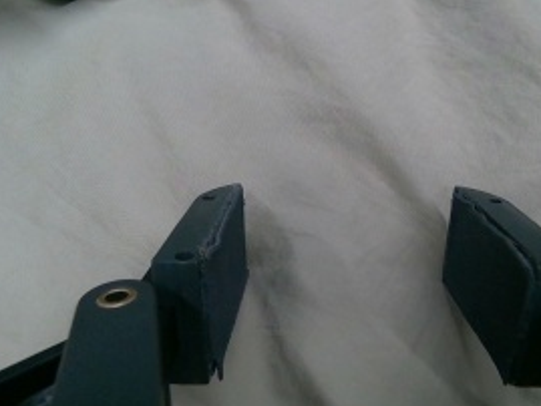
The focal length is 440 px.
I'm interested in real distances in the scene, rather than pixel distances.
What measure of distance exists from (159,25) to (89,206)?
70 millimetres

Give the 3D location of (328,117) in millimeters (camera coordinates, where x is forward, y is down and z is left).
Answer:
(125, -25, -17)

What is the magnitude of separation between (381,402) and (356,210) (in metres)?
0.046

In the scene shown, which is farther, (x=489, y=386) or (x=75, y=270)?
(x=75, y=270)

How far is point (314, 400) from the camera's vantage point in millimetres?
94

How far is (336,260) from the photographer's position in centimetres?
10.4

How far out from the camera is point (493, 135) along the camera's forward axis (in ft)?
0.375

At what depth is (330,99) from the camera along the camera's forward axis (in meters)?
0.126

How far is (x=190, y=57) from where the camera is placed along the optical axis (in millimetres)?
144

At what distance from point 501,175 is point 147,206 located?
9.3 cm

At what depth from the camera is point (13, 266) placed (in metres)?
0.116

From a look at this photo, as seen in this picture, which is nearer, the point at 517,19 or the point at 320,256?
the point at 320,256

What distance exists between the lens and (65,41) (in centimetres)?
15.3

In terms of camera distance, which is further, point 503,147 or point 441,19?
point 441,19

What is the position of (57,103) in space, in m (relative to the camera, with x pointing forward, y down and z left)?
(0.139, -0.030, 0.065)

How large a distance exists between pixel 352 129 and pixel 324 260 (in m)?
0.040

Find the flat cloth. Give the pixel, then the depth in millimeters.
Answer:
(288,97), 131 millimeters

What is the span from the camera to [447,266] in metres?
0.097
